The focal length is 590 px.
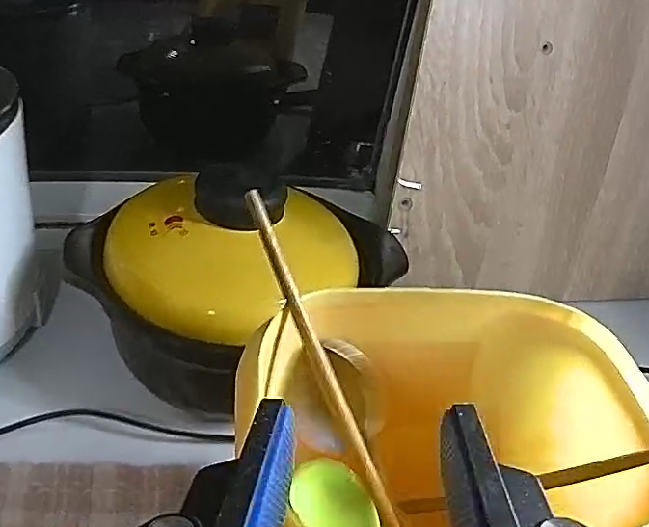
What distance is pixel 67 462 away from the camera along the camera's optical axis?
0.283m

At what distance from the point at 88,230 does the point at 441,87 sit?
23.2 cm

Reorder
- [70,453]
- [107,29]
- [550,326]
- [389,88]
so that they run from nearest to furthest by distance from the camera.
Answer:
[550,326] → [70,453] → [107,29] → [389,88]

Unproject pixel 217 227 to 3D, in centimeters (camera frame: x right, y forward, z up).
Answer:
(-5.5, 30.1, 1.8)

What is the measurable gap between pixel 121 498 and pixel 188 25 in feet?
1.075

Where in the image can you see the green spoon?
[334, 510]

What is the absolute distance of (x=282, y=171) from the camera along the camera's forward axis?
0.505 meters

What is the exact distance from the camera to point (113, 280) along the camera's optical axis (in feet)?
0.965

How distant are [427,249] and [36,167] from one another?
327 mm

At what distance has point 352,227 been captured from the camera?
1.225ft

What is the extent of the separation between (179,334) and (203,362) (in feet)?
0.058

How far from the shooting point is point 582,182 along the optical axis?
423 mm

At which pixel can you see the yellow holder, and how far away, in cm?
(613, 510), 17.6 cm

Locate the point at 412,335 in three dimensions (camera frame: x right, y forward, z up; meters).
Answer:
(0.034, 0.226, -0.028)

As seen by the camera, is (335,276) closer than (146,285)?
No

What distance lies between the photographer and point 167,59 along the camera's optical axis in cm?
42.6

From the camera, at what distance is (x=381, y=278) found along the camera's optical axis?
1.140 ft

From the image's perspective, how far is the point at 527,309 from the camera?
22.6 centimetres

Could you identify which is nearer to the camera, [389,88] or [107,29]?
[107,29]
